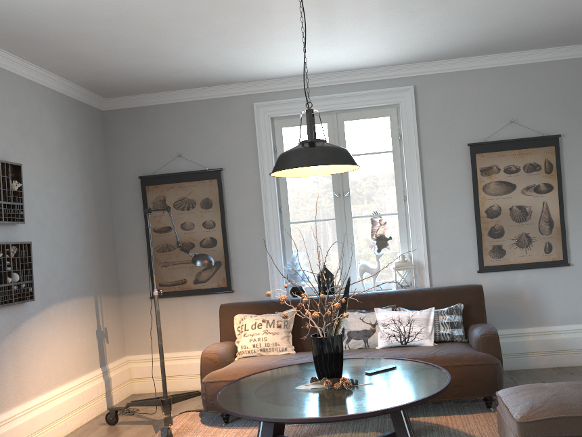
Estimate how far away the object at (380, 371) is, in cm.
354.2
